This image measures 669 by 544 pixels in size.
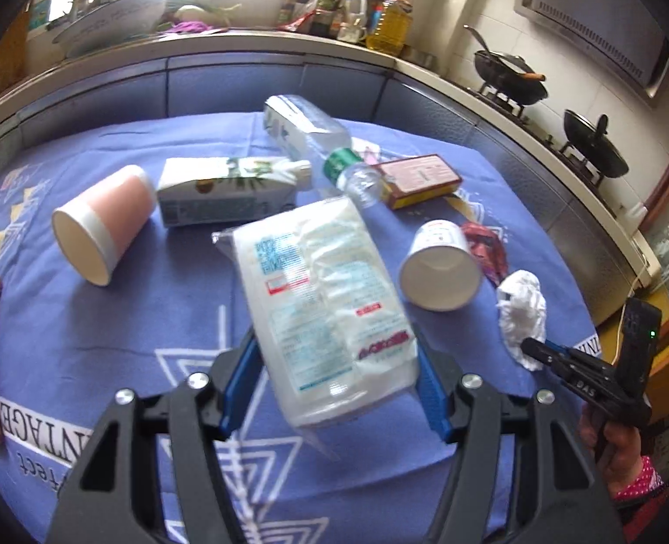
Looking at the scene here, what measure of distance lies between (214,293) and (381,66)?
96.0 cm

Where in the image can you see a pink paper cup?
[103, 220]

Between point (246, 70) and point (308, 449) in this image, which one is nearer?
point (308, 449)

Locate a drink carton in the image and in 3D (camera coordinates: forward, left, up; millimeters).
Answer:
(226, 191), at (191, 85, 62)

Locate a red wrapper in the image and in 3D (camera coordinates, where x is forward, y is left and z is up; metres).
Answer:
(482, 247), at (0.276, -0.171, 0.028)

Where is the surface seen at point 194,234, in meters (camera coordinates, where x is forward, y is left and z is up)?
(0.208, 0.121, 0.032)

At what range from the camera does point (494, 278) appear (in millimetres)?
269

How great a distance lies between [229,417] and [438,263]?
18.0cm

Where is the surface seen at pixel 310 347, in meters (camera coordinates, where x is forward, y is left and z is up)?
(0.097, 0.009, -0.028)

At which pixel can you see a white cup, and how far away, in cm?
(439, 268), 20.1 cm

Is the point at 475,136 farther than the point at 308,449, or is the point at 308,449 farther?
the point at 475,136

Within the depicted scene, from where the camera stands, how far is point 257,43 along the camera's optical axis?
45.2 cm

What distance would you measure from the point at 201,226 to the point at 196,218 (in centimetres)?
1.8

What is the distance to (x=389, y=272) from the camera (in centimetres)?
24.2

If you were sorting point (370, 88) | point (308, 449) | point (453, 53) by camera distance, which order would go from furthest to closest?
point (453, 53), point (370, 88), point (308, 449)

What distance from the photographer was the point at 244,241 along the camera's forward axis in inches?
4.50

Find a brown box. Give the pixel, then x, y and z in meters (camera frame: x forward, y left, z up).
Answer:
(417,178), at (0.300, -0.101, 0.112)

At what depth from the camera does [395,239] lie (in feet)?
0.89

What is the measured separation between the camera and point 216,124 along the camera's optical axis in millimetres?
329

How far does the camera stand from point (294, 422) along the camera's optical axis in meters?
0.09

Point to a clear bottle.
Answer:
(312, 137)

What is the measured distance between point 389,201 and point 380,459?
0.25m

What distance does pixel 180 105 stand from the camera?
1.523 feet
